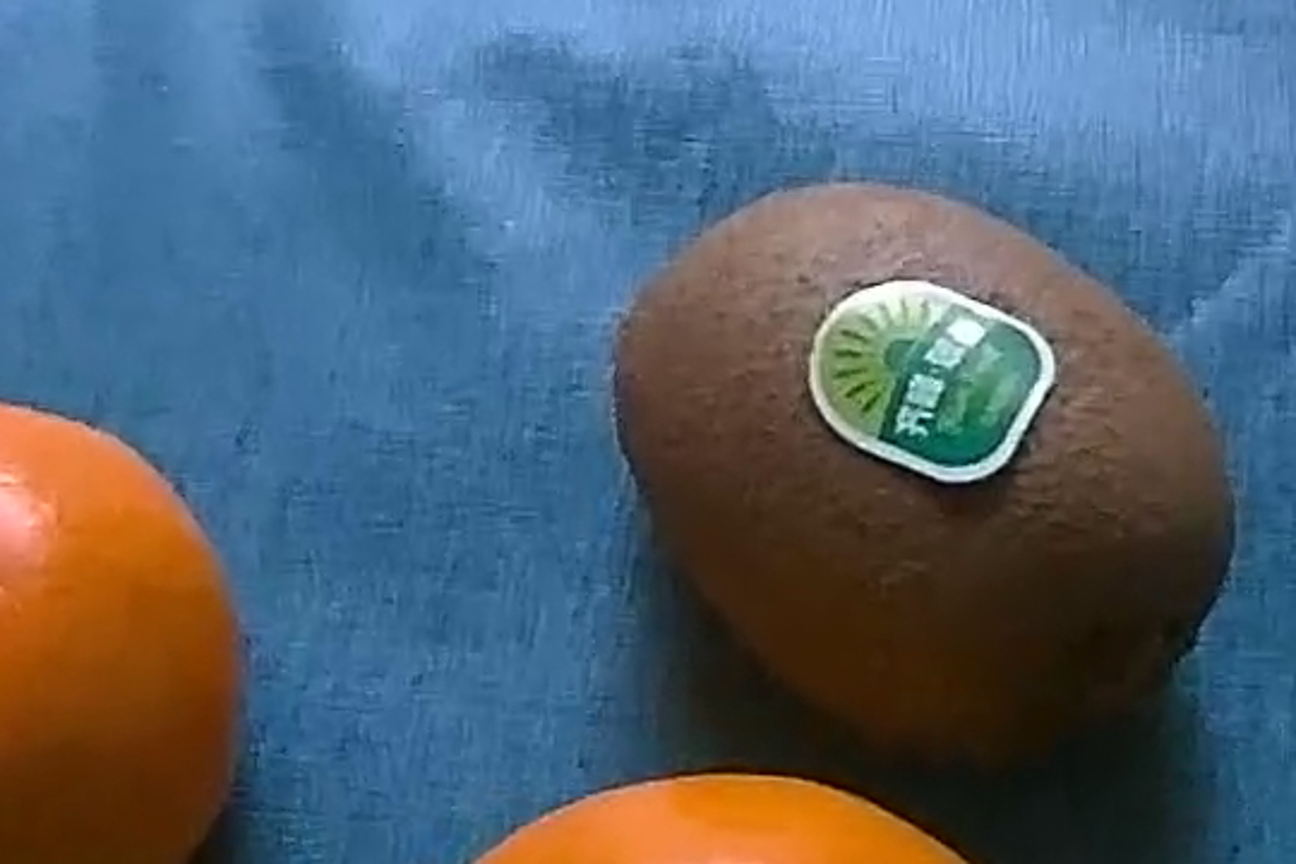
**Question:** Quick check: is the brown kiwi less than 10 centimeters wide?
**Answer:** Yes.

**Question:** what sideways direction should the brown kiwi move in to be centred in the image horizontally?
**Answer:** Left.

